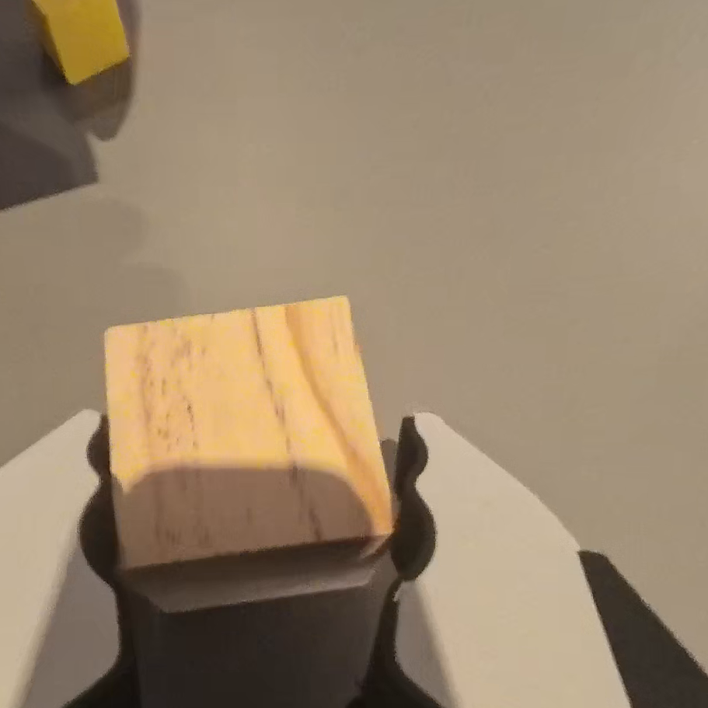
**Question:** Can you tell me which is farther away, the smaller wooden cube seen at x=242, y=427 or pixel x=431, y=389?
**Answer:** Pixel x=431, y=389.

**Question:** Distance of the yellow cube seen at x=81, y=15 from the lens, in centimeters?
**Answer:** 21.9 centimeters.

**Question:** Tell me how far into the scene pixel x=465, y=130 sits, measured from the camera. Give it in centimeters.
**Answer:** 23.3 centimeters.

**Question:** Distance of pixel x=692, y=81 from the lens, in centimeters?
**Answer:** 25.0 centimeters.

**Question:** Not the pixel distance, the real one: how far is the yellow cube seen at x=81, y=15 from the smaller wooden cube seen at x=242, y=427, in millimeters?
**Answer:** 177 millimeters.

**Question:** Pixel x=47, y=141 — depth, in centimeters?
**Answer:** 22.0 centimeters.

